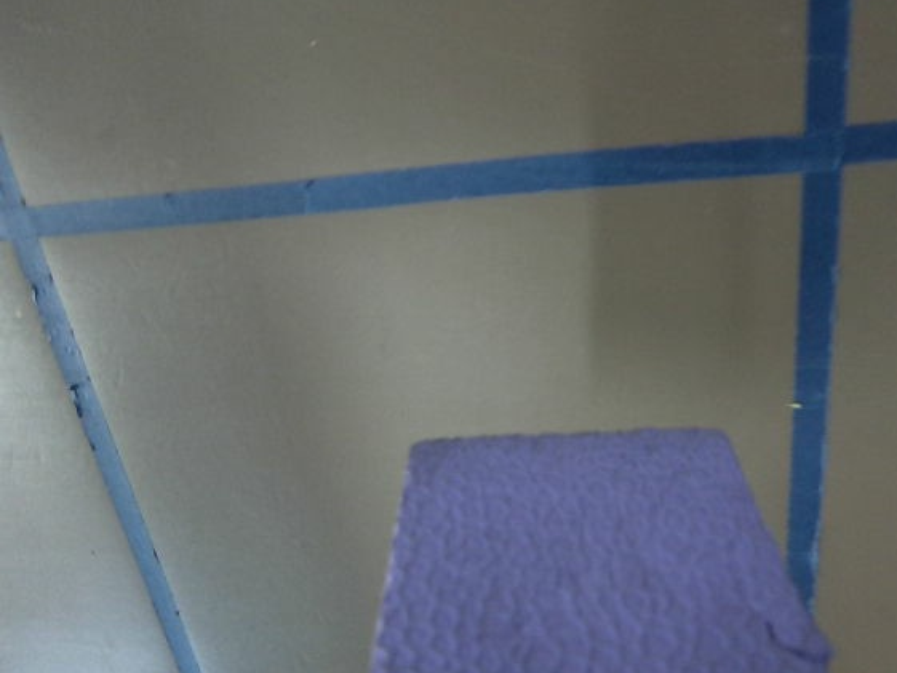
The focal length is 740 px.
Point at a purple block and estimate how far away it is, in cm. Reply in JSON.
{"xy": [592, 597], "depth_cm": 10.3}
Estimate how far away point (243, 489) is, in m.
0.26
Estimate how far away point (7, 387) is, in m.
0.26
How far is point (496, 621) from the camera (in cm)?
10.1
